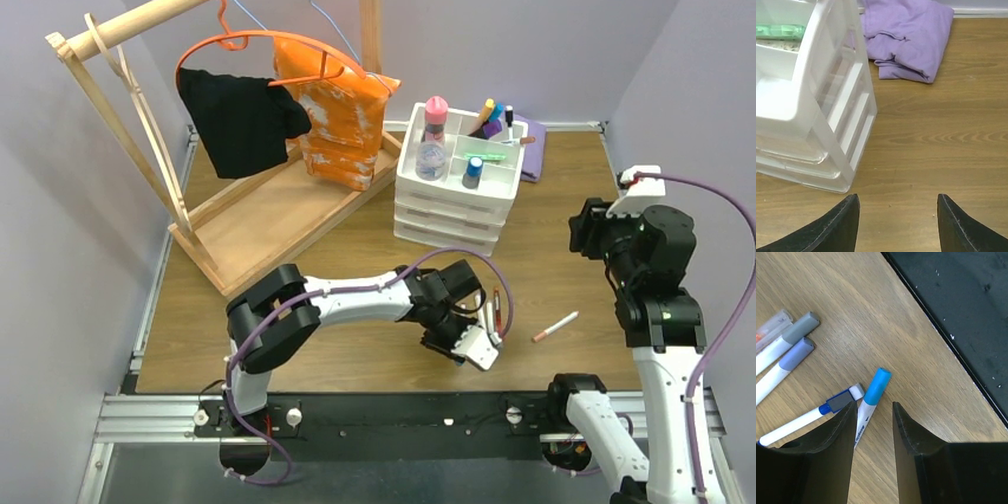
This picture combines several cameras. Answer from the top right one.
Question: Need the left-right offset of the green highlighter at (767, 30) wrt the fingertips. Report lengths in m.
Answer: 0.133 m left

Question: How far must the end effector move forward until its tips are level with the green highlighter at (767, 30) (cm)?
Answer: 19.6 cm

